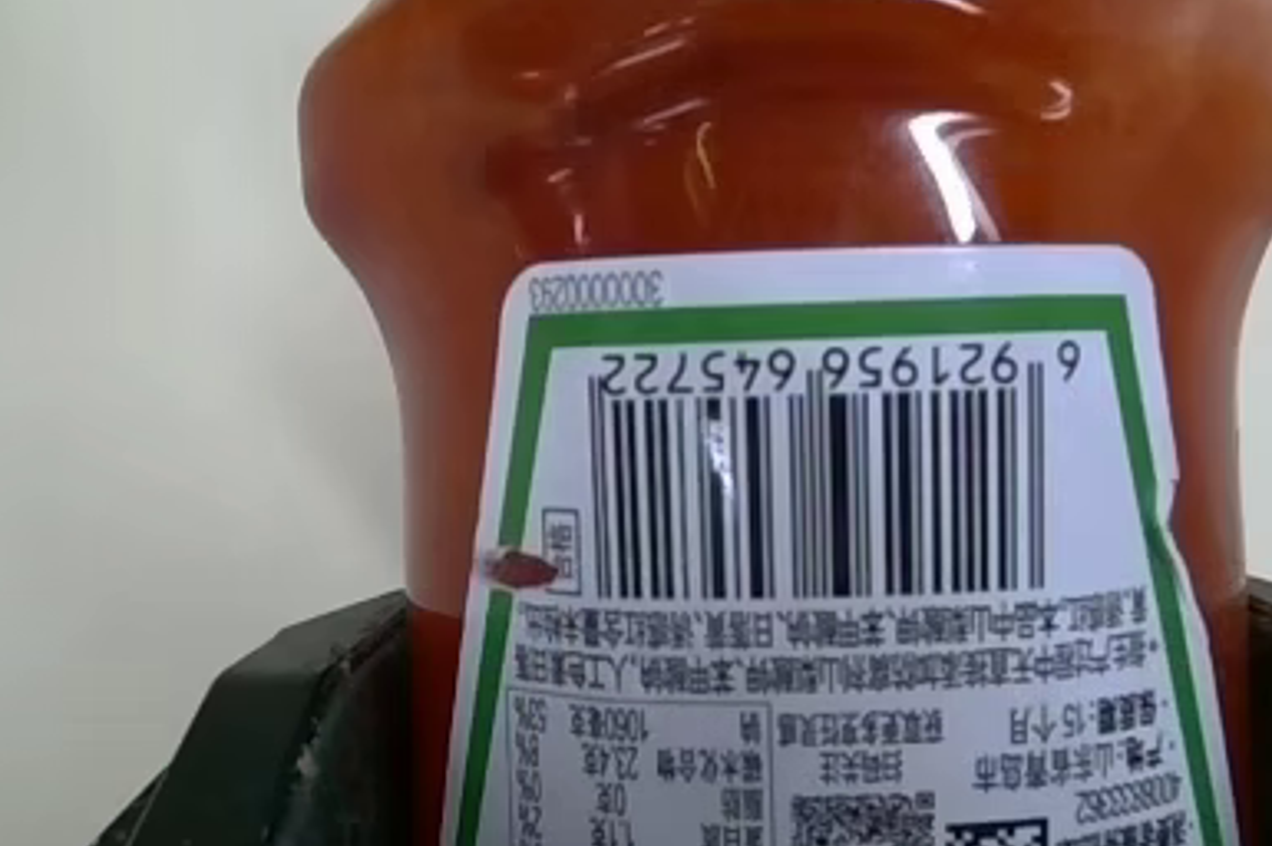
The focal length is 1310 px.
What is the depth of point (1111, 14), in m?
0.069
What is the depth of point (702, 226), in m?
0.067
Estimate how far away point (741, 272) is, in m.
0.066
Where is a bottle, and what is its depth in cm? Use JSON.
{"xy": [814, 543], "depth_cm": 6.7}
